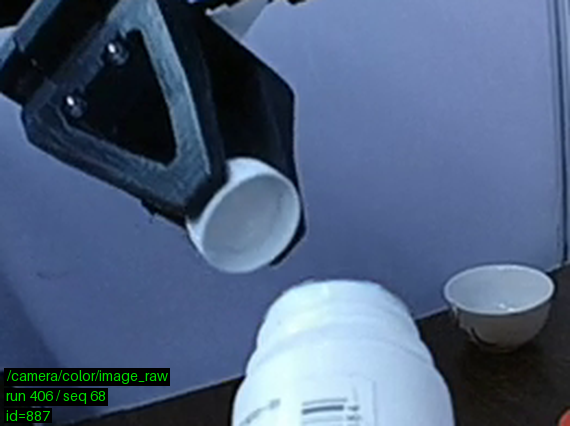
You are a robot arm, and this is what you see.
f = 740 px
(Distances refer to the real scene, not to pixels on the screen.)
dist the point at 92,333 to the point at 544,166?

Around 613 mm, point to point.

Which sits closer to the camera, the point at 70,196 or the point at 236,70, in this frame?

I'd say the point at 236,70.

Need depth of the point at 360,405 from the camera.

Roughly 90 mm from the viewpoint.

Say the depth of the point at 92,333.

Somewhere near 782 mm.

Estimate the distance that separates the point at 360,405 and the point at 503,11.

Just about 859 mm.

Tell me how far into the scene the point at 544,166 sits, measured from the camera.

948 mm.

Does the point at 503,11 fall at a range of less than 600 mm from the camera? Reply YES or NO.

NO

